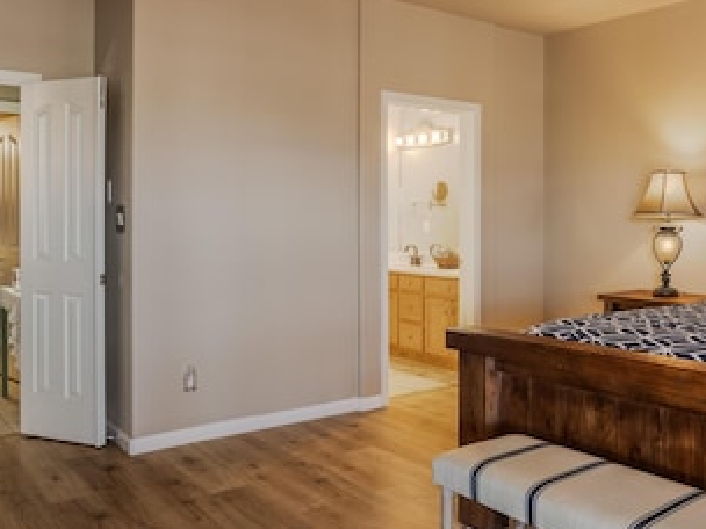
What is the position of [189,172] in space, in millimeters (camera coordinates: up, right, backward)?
(489, -822, -4190)

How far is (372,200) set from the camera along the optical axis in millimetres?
4724

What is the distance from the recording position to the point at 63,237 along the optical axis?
4383 mm

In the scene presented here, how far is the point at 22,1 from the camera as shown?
441 cm

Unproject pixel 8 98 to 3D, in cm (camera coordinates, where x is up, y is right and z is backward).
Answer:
(120, -239, -596)

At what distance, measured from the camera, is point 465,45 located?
5.01m

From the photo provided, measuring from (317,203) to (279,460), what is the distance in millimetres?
1505

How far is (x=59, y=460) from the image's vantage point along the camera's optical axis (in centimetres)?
410

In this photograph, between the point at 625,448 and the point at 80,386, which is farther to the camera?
the point at 80,386

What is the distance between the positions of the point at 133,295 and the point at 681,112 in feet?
10.8

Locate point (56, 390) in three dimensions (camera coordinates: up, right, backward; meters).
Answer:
(-0.66, -1.52, -4.43)

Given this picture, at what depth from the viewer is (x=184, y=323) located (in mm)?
4217

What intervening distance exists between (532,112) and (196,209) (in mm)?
2547

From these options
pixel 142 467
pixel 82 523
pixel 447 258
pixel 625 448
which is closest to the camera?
pixel 625 448

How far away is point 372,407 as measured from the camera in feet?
15.6

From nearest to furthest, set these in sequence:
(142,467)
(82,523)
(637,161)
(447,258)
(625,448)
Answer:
(625,448) → (82,523) → (142,467) → (637,161) → (447,258)

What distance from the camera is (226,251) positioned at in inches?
170

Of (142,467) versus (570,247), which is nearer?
(142,467)

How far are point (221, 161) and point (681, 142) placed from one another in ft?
8.97

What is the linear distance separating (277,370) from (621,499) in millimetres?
2834

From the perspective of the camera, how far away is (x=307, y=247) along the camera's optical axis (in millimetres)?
4559

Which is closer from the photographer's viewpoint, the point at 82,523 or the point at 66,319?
the point at 82,523

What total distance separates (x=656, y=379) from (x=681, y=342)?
29 centimetres
